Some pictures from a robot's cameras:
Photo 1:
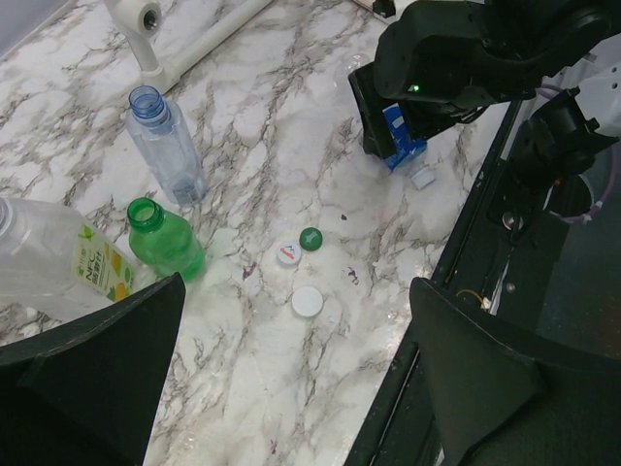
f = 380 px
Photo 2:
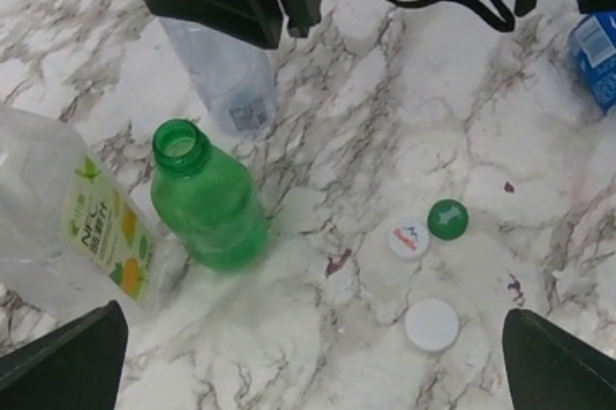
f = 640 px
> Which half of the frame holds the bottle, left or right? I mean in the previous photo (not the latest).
Left
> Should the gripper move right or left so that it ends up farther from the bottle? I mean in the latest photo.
Right
